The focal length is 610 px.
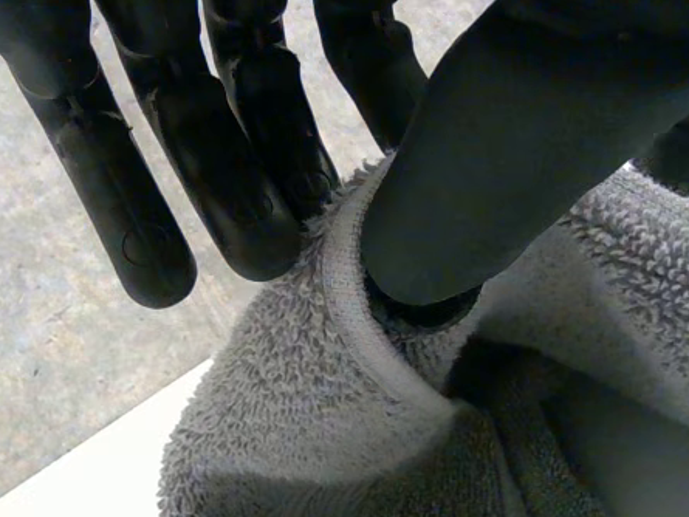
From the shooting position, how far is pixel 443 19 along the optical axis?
3.093ft

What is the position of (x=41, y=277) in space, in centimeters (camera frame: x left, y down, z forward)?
(34.6, 2.2, 68.4)

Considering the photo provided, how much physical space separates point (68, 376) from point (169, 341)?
0.399ft

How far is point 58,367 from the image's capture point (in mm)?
689

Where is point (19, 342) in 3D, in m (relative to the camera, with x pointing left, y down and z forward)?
(0.367, 0.095, 0.671)

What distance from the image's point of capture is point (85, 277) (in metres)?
0.70

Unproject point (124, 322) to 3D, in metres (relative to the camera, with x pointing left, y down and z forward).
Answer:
(0.265, 0.078, 0.724)

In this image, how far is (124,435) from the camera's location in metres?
0.65

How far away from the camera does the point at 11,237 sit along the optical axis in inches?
26.43

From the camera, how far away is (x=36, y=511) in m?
0.57

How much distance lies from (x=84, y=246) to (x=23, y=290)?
0.267ft

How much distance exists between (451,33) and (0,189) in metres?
0.67

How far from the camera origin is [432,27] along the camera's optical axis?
934 millimetres

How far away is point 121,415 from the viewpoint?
2.354 ft

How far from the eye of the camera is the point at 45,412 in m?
0.68
